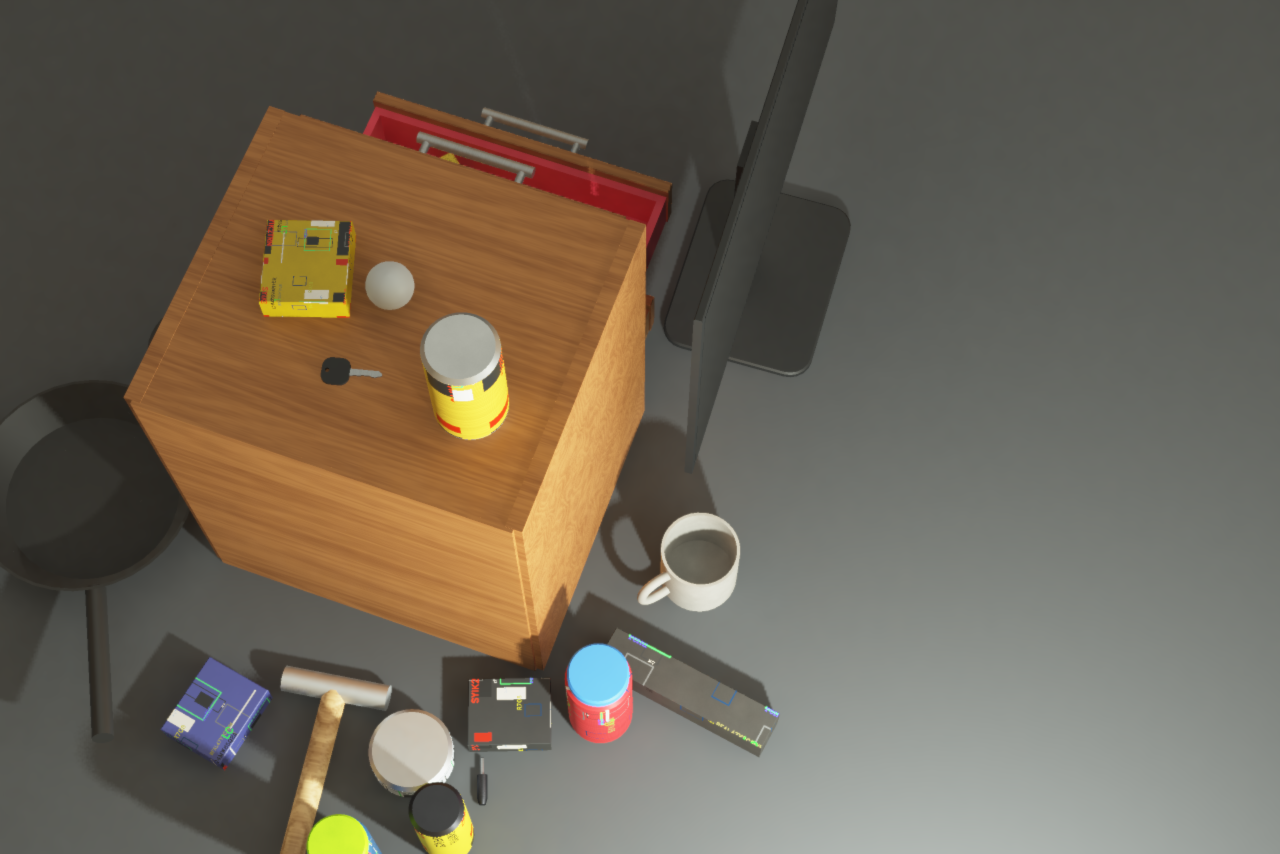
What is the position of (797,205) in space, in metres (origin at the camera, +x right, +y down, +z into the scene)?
(0.180, -0.253, 2.281)

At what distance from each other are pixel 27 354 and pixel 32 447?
0.378ft

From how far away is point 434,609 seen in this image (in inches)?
78.58

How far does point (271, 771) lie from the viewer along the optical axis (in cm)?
203.6

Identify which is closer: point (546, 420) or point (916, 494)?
point (546, 420)

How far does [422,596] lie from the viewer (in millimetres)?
1968

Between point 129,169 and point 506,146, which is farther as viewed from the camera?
point 129,169

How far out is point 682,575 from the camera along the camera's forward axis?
2.11m

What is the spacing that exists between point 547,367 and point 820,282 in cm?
58.2

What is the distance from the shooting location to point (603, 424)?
1.94 m

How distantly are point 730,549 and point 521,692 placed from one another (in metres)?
0.27

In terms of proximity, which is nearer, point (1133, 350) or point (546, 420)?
point (546, 420)

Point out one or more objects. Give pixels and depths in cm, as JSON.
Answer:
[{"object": "pan", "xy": [84, 507], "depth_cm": 214.3}]

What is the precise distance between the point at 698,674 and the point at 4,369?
0.85 m

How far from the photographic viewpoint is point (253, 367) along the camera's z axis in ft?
5.73

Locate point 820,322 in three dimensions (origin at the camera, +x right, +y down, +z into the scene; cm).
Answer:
(20.1, -11.7, 222.3)

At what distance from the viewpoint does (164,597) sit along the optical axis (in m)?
2.11

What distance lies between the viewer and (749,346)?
7.257 ft
